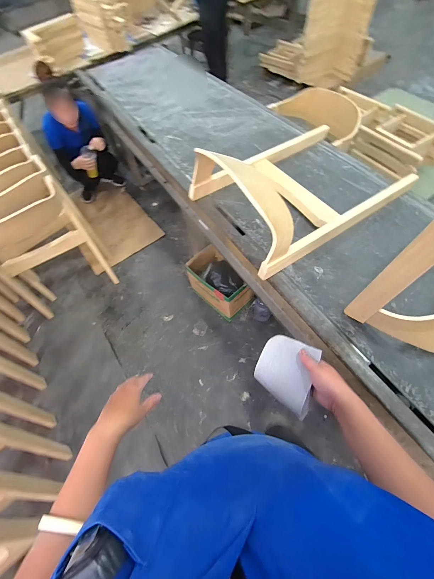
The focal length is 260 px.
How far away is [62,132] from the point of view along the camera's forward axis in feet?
5.669

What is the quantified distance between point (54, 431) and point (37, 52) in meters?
2.579

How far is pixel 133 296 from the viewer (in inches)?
68.68

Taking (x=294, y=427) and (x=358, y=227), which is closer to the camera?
(x=358, y=227)

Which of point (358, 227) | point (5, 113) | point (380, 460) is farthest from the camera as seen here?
point (5, 113)

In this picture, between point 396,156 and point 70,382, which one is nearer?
point 70,382

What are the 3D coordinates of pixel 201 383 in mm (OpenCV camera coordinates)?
(-83, 507, 1414)

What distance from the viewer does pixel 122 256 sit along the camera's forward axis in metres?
1.866

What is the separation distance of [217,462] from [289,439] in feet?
1.601

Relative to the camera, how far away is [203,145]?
1322mm

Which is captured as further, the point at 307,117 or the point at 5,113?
the point at 5,113

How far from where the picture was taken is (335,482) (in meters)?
0.230

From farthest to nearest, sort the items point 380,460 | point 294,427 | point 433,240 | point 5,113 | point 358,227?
point 5,113
point 294,427
point 358,227
point 433,240
point 380,460

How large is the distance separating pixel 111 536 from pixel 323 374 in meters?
0.408

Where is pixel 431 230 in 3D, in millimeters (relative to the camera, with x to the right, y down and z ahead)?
(381, -105, 464)

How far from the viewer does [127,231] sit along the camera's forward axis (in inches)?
77.27

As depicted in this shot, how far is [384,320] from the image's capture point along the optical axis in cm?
72.6

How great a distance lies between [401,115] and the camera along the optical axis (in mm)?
1843

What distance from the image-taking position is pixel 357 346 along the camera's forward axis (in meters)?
0.748

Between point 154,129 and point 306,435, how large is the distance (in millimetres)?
1732

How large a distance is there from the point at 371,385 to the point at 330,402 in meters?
0.295

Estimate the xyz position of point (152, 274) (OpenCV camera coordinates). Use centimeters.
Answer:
(-44.8, -10.5, 182.4)

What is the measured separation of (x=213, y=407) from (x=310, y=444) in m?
0.481
